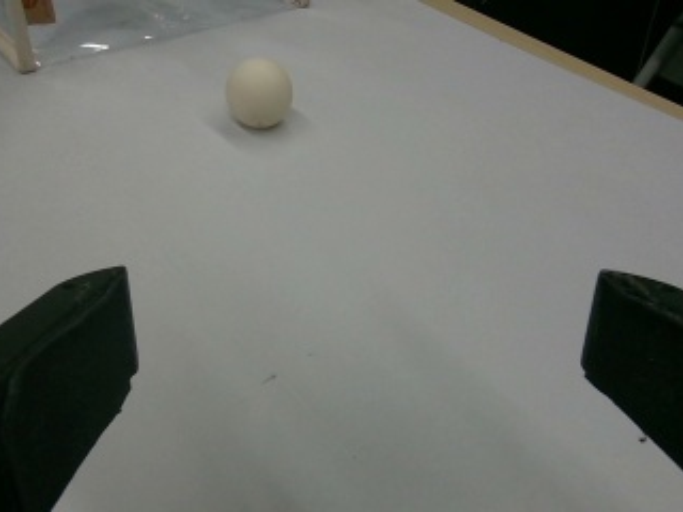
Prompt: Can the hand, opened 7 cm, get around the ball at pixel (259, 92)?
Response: Yes.

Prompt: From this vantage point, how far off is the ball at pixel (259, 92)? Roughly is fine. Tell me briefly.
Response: From the lens, the ball at pixel (259, 92) is about 26 cm away.

